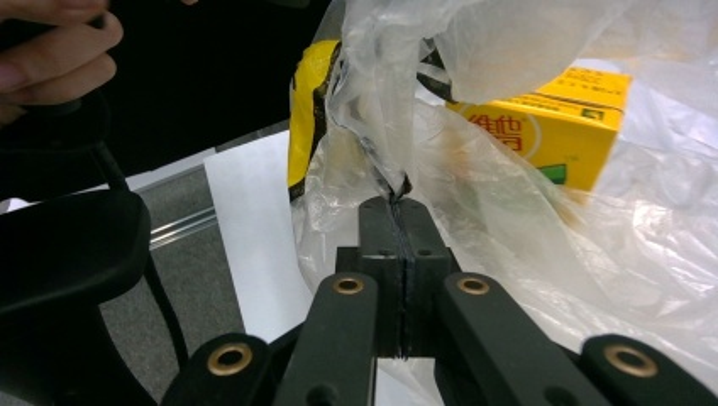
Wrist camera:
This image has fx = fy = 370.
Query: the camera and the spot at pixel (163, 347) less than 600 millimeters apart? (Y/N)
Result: N.
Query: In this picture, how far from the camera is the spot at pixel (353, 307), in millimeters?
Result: 65
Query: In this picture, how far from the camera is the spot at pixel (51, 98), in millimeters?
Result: 175
